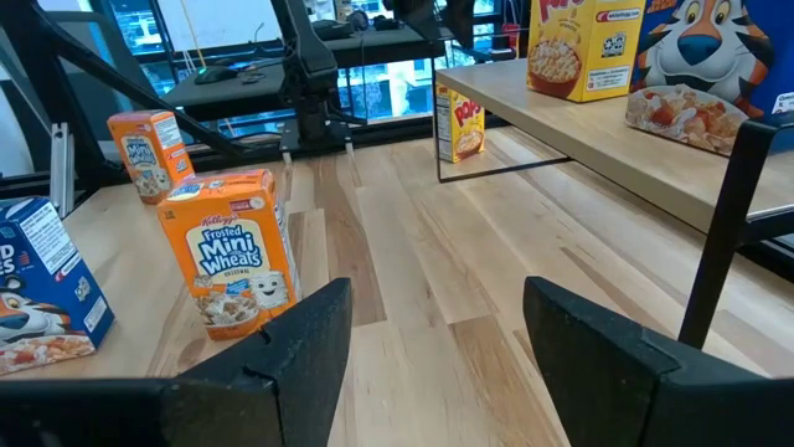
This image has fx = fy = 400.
Operator: What movement along the gripper's own three axes takes its tips to the blue cereal box located at column 56, row 316?
Robot: left: 27.0 cm, down: 11.2 cm, forward: 15.6 cm
